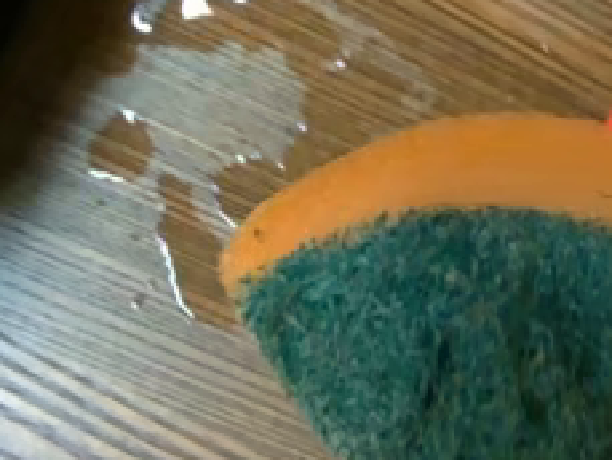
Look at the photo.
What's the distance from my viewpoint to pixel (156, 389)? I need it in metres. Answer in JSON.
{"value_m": 0.232}
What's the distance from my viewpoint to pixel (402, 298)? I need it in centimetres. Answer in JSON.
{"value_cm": 7.2}
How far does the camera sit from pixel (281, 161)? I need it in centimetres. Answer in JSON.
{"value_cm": 21.7}
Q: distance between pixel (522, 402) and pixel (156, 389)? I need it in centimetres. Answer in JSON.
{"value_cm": 17.4}
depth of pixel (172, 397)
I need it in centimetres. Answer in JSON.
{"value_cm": 23.2}
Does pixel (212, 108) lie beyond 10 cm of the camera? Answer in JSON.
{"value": true}
